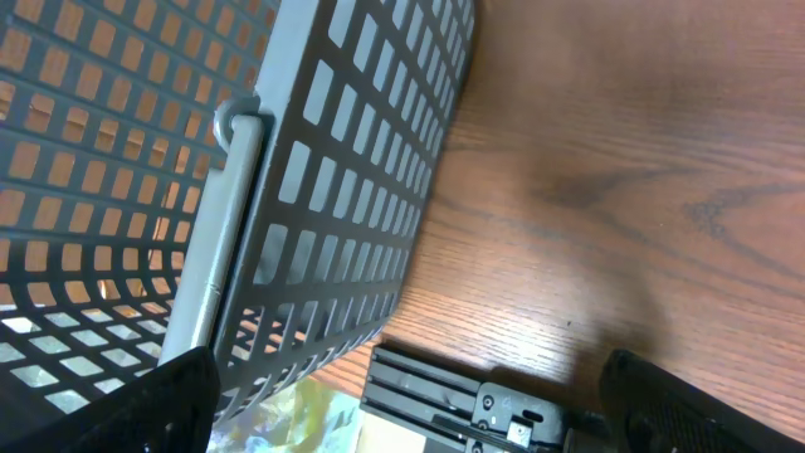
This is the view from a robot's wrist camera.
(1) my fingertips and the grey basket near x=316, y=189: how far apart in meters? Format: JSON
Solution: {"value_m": 0.104}
